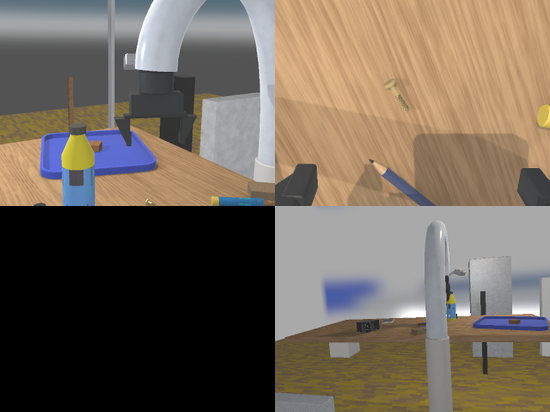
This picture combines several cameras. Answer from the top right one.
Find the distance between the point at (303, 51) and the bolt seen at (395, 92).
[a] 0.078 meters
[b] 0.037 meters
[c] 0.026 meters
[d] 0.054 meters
[a] 0.078 meters

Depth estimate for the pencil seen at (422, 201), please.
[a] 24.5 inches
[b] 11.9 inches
[b] 11.9 inches

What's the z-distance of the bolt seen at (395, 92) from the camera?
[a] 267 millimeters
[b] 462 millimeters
[a] 267 millimeters

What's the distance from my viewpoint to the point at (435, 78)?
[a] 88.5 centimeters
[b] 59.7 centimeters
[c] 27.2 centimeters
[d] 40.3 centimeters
[c] 27.2 centimeters

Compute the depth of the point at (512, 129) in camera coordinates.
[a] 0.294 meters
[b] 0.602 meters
[a] 0.294 meters

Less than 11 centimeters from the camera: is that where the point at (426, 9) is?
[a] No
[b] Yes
[a] No

